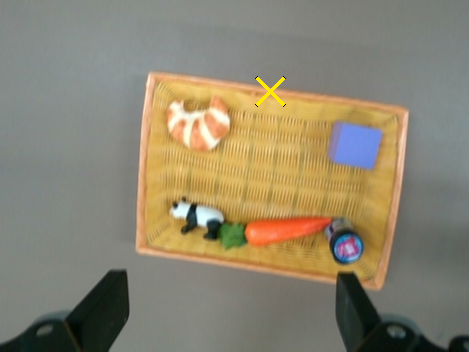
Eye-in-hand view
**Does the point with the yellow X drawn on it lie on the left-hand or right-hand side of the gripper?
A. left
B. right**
B

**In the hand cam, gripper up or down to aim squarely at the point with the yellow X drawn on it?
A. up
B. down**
A

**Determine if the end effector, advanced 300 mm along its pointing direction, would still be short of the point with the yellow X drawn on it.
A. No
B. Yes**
B

